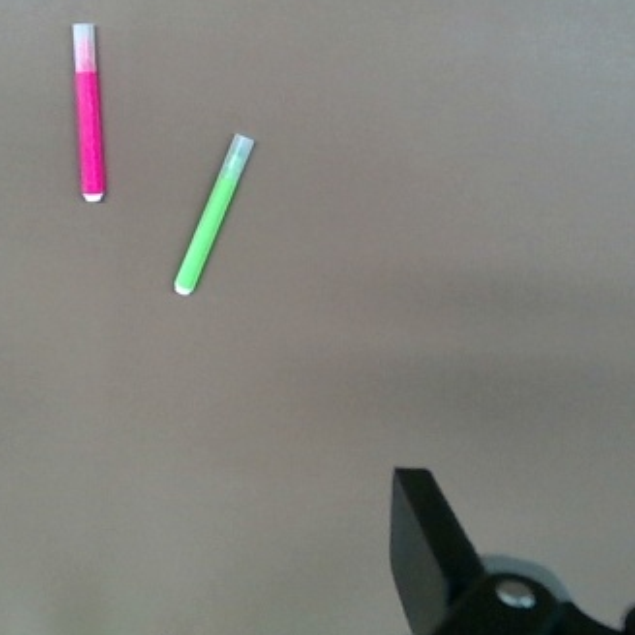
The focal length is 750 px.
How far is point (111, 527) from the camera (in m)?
0.63
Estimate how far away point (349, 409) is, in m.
0.61
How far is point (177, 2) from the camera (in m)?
0.56
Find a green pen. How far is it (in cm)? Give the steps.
Location: (239, 151)
Opposite edges: (181, 292), (245, 136)
Apparent span = sqrt((245 - 181)**2 + (292 - 136)**2) = 169 px
Real span ~ 13.1 cm
Distance = focal length * real span / apparent span = 750 * 13.1 / 169 = 58.1 cm
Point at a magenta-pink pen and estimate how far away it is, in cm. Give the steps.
Location: (84, 31)
Opposite edges: (84, 23), (94, 201)
Apparent span = sqrt((94 - 84)**2 + (201 - 23)**2) = 178 px
Real span ~ 13.3 cm
Distance = focal length * real span / apparent span = 750 * 13.3 / 178 = 56.0 cm
